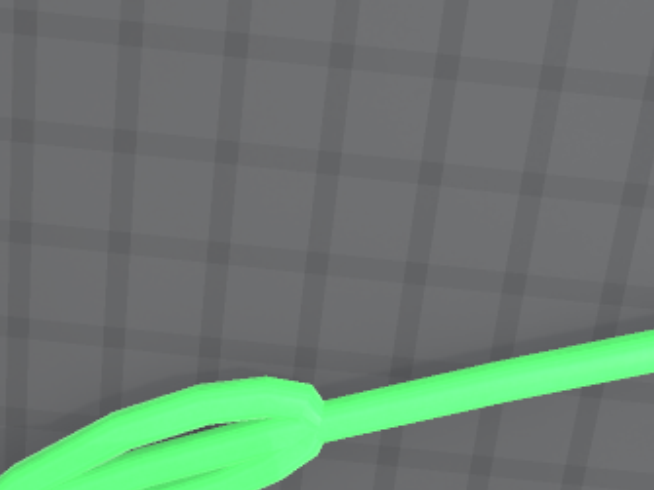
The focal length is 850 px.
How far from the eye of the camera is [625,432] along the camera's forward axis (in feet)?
0.44

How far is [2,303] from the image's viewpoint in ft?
0.41

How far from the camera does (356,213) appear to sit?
0.13 metres

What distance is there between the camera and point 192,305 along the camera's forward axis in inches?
4.99

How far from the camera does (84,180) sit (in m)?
0.12

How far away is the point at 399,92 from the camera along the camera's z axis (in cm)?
12.3

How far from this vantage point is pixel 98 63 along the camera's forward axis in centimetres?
12.0

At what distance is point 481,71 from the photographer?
0.12m
